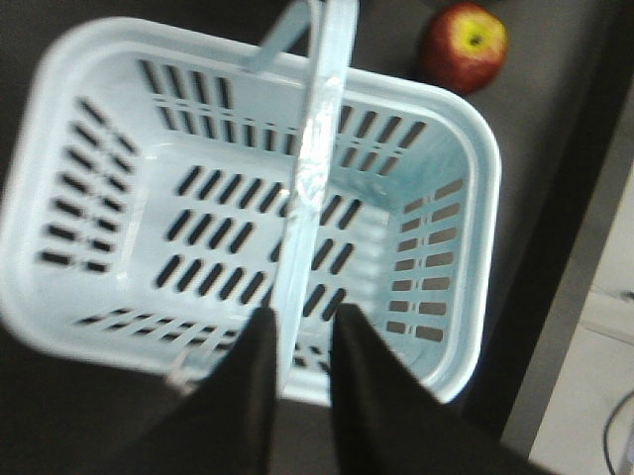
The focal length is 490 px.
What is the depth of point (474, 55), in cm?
39.2
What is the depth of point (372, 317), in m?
0.404
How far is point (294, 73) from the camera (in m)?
0.288
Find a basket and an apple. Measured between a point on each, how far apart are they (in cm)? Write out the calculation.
Basket: pixel (170, 192), depth ≈ 41.8 cm
Apple: pixel (463, 45), depth ≈ 39.1 cm
Difference in the image plane ≈ 26.7 cm
Depth difference = 41.8 − 39.1 = 2.7 cm
Straight-line distance = √(difference in the image plane² + depth difference²) = √(26.7² + 2.7²) = 26.8 cm
